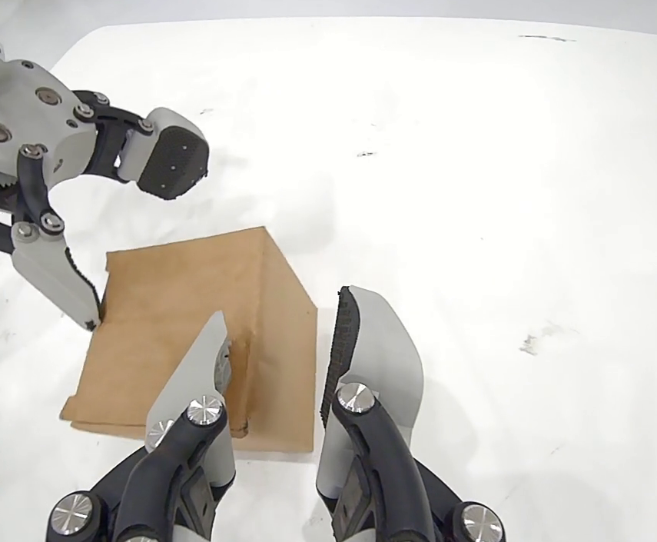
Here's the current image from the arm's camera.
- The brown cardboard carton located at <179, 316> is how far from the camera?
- approximately 5.1 inches
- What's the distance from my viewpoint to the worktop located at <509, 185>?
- approximately 8.8 inches
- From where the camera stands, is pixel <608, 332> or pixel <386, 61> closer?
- pixel <608, 332>
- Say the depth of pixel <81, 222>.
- approximately 12.5 inches
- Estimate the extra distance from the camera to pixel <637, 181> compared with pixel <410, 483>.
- approximately 5.5 inches
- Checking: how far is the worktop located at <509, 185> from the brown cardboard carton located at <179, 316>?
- approximately 7.6 inches
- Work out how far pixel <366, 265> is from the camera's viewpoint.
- approximately 8.7 inches
